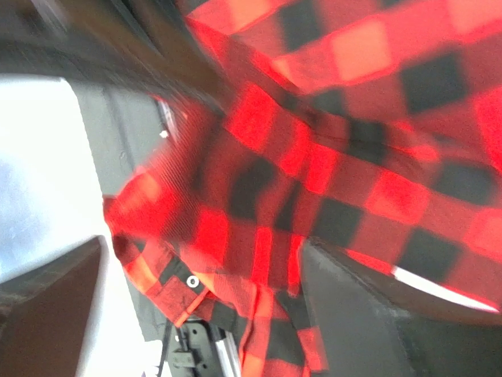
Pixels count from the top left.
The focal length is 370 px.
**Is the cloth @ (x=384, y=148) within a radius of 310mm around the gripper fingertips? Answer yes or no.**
Yes

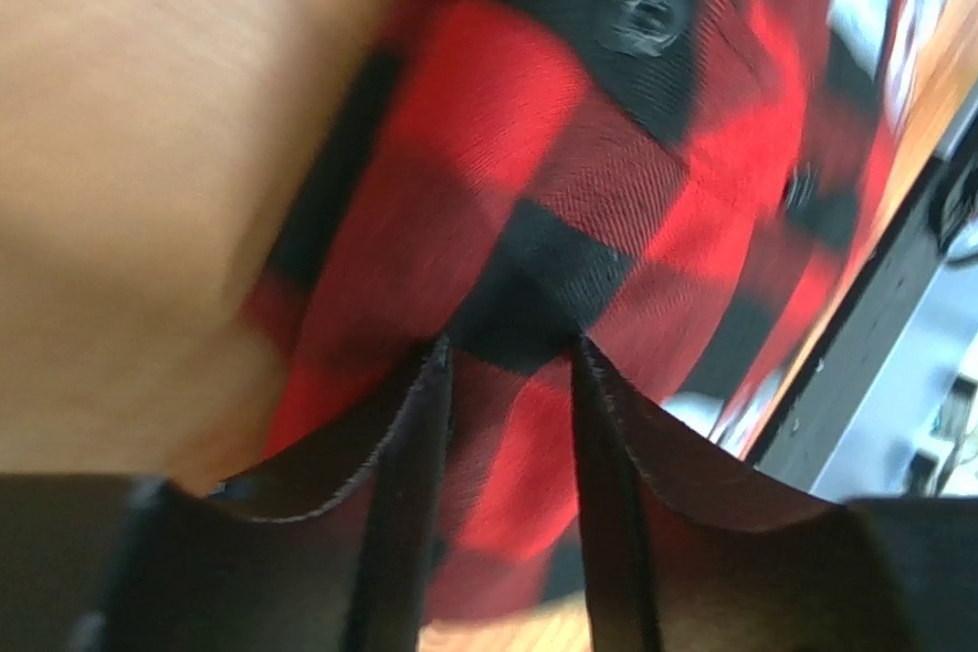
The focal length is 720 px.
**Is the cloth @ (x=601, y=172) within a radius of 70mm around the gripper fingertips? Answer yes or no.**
Yes

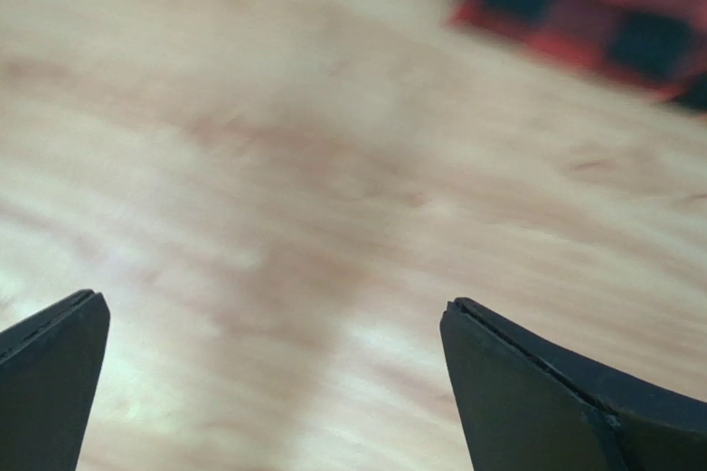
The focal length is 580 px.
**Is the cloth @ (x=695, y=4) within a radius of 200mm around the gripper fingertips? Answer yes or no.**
No

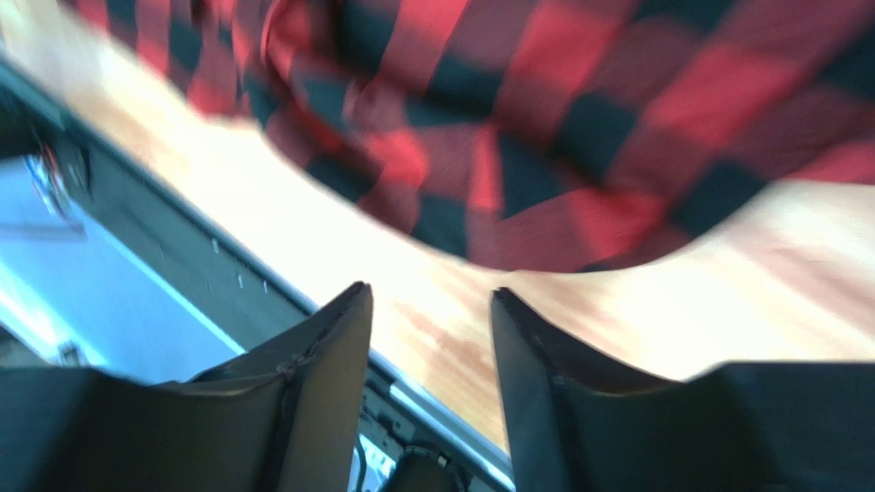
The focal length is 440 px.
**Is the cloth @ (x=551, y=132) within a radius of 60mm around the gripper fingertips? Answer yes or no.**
No

